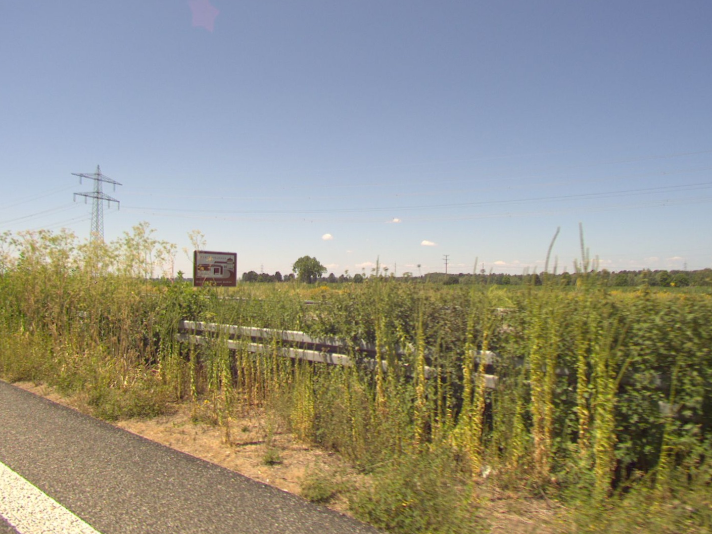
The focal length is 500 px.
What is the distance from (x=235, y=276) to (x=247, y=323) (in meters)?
35.8

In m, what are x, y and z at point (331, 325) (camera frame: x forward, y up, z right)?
(5.38, -0.61, -0.27)

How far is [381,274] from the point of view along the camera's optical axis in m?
5.19

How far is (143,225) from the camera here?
644cm

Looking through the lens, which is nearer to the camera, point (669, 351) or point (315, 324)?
point (669, 351)

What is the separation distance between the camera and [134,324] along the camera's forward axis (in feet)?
23.9

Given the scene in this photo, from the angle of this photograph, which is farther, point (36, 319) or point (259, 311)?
point (36, 319)

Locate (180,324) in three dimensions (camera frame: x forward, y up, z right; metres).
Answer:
(6.87, -0.78, -2.46)

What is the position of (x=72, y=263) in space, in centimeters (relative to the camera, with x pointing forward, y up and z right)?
(725, 5, -427)

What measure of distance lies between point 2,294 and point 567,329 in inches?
393

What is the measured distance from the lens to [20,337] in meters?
8.37

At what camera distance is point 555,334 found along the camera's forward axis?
365 cm

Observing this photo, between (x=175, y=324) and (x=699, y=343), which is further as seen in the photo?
(x=175, y=324)

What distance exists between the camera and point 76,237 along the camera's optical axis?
7.61 metres

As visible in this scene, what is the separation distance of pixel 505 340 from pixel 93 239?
23.0 feet

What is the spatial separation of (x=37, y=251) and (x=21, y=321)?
4.84 feet

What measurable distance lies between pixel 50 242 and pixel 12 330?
1.92 m

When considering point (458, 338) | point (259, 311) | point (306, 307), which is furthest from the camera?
point (259, 311)

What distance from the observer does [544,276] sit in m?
3.68

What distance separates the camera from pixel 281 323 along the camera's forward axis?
20.0ft

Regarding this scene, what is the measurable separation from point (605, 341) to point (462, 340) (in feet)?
3.81

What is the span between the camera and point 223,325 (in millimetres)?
7305

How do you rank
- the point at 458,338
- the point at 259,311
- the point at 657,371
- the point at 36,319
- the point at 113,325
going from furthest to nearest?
the point at 36,319
the point at 113,325
the point at 259,311
the point at 458,338
the point at 657,371
